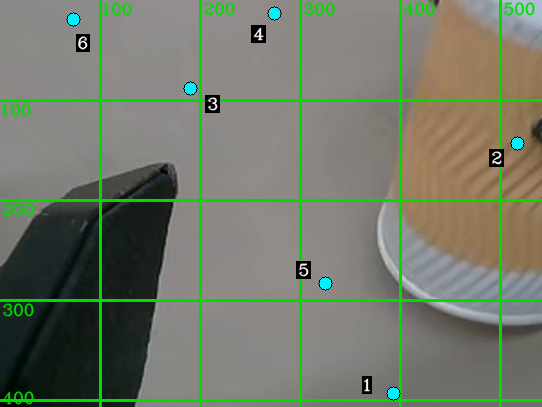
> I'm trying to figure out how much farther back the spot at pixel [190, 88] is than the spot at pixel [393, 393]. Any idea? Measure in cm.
Looks like 6.1 cm.
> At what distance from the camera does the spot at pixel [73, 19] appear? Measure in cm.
Looks like 27.0 cm.
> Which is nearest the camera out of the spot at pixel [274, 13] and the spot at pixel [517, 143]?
The spot at pixel [517, 143] is the nearer one.
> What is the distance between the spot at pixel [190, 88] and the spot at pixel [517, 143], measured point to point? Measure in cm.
Straight line: 13.1 cm.
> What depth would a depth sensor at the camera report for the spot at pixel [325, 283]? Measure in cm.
I'd estimate 20.9 cm.
